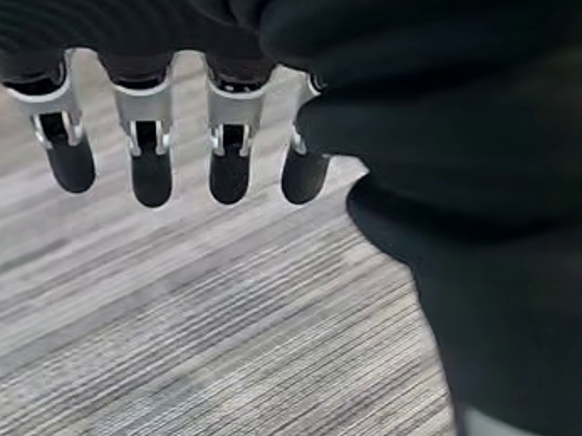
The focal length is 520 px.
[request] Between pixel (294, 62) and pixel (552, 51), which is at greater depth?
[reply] pixel (294, 62)
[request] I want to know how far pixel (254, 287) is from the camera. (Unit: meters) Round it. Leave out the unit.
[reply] 0.61
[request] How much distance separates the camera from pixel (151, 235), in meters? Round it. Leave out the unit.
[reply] 0.60
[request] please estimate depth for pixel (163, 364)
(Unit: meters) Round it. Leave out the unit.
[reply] 0.54
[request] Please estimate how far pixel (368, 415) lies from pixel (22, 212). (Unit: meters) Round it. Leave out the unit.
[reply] 0.45
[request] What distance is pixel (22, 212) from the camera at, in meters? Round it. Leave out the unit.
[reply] 0.57
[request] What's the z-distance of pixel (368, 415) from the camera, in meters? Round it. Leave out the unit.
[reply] 0.59
